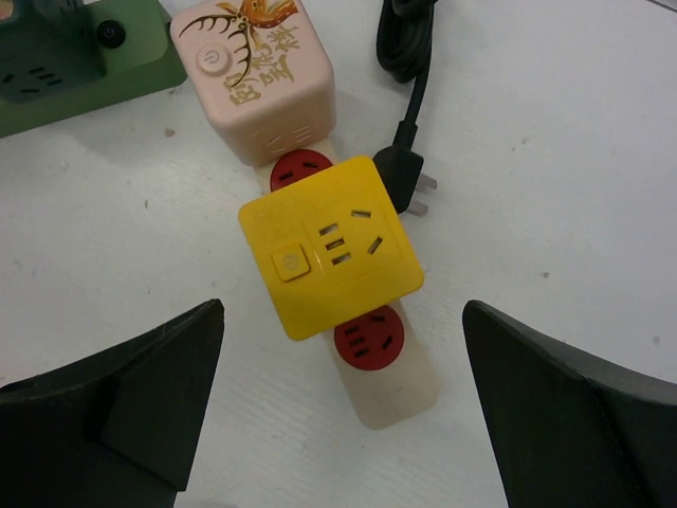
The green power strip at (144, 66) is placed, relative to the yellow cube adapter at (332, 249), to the left in this shot.
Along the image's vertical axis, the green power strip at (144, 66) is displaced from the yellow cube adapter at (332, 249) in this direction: up.
